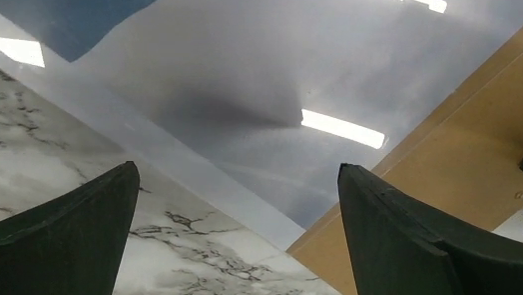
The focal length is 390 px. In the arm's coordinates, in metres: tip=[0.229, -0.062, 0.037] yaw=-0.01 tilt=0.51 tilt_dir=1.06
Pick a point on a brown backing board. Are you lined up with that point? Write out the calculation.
Brown backing board: at (510, 110)
Where the gripper would land: (229, 148)
Error right in the picture ≈ 0.146 m
Error up in the picture ≈ 0.002 m
Picture right, in the arm's axes = (cos(yaw), sin(yaw)) = (cos(-0.01), sin(-0.01)) = (1.000, -0.010)
Picture up, in the arm's axes = (-sin(yaw), cos(yaw)) = (0.010, 1.000)
Move = error right × picture right + error up × picture up = 0.146 × (1.000, -0.010) + 0.002 × (0.010, 1.000) = (0.146, 0.001) m
Target = tip + move = (0.229, -0.062) + (0.146, 0.001) = (0.375, -0.061) m
Distance to move = √(0.146² + 0.001²) = 0.146 m
Lined up (within 0.02 m)? 0.146 ≥ 0.02, so no
